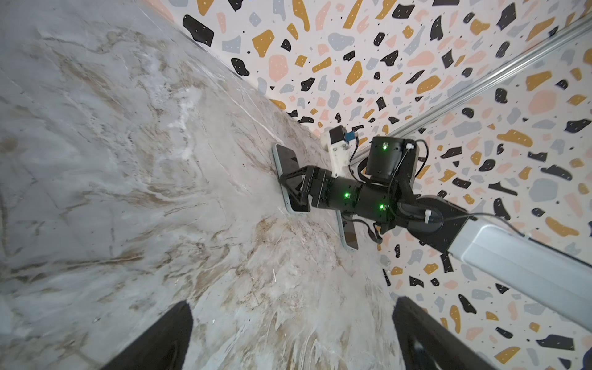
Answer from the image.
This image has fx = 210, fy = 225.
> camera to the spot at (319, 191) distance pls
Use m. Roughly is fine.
about 0.36 m
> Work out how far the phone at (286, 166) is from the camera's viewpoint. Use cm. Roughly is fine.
about 44 cm
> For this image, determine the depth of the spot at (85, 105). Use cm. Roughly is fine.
about 22 cm
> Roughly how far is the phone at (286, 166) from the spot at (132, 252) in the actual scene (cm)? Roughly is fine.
about 30 cm
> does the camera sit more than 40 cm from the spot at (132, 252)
no
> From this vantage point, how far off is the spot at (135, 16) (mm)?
about 311 mm
